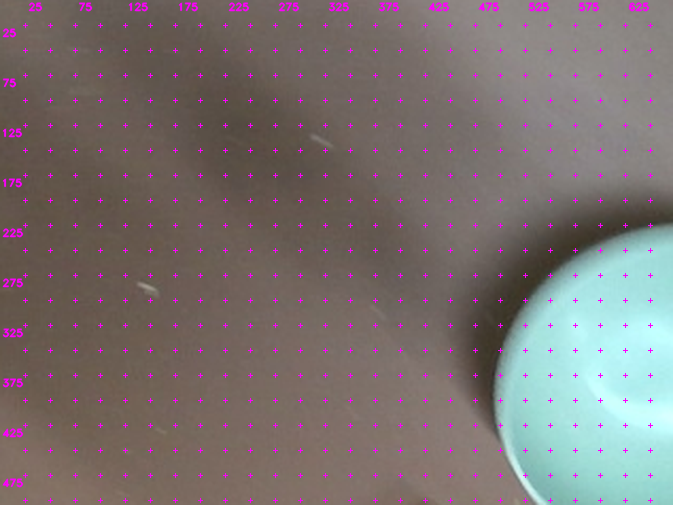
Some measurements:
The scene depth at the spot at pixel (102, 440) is 40.7 centimetres.
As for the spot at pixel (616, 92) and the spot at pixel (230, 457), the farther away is the spot at pixel (230, 457).
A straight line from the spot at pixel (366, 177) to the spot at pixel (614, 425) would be 15.3 centimetres long.
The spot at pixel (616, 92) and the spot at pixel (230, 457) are 24.1 centimetres apart.
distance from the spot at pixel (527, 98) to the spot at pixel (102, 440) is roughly 25.9 centimetres
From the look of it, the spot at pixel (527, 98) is 35.0 centimetres from the camera.
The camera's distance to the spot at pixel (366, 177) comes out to 36.4 centimetres.
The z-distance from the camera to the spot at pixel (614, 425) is 36.2 centimetres.
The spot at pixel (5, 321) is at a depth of 39.9 centimetres.
